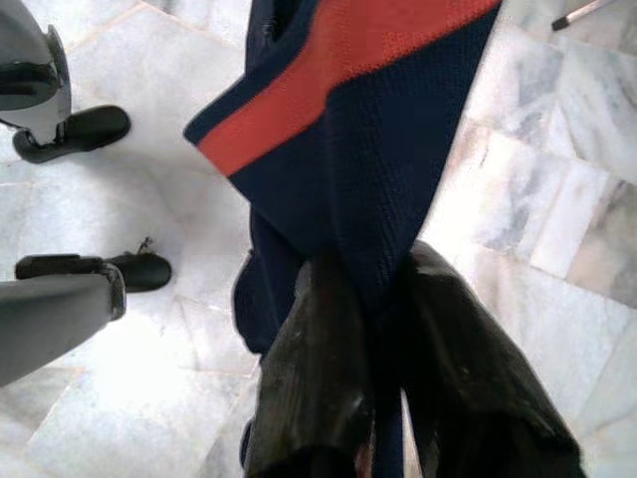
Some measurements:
1. How far does the point at x=69, y=452 lie from the point of view of this shot? Reply in plain English.
The camera sees the point at x=69, y=452 at a depth of 678 millimetres.
2. Taking 300 millimetres as the threshold, is the point at x=206, y=117 beyond it from the camera? (Y/N)
N
3. Depth to the point at x=372, y=226, please. Reply in plain English.
The range from the camera to the point at x=372, y=226 is 68 millimetres.
4. Say the depth of the point at x=52, y=458. Reply in plain English.
The point at x=52, y=458 appears at a camera distance of 671 millimetres.
5. Is the point at x=375, y=69 at less than 30 millimetres from the camera? (Y/N)
N
6. Along the viewing direction, how far away is the point at x=113, y=226? Reply in plain English.
The point at x=113, y=226 is at a depth of 704 millimetres.
7. How far is the point at x=525, y=375 from me, looking through this camera? Reply in plain English.
The depth of the point at x=525, y=375 is 60 millimetres.
